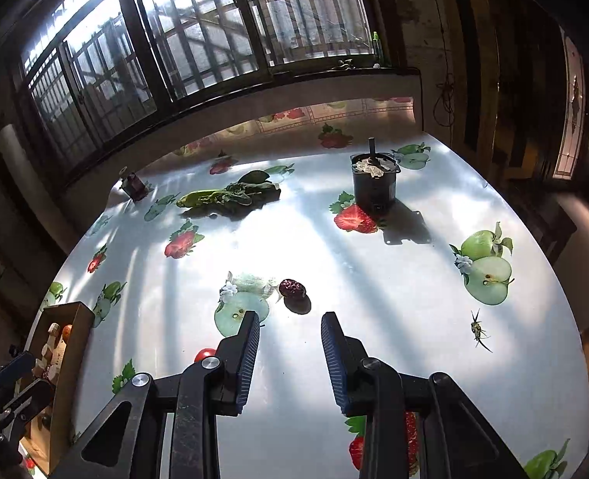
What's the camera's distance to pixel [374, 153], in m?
Maybe 0.280m.
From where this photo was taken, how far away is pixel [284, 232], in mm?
Its depth is about 307mm.
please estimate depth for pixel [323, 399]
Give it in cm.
15.4cm from the camera.
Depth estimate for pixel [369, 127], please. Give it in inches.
I'd say 18.6in.
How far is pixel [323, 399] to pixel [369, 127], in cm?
51.5cm
